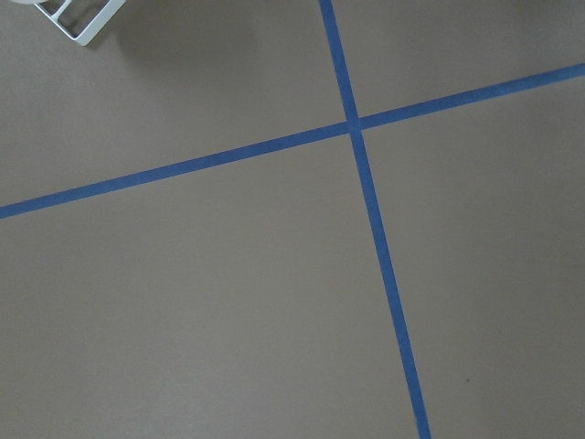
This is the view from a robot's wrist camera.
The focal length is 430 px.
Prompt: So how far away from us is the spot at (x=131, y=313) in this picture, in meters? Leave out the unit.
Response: 0.369

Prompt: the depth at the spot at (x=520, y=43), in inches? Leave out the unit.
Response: 13.3

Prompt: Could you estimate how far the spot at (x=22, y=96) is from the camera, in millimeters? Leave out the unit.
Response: 364

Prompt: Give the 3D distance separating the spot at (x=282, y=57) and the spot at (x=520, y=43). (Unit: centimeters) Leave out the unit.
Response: 19.1

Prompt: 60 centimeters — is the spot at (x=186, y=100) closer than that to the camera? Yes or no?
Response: Yes

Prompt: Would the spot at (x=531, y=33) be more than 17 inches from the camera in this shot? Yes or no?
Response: No

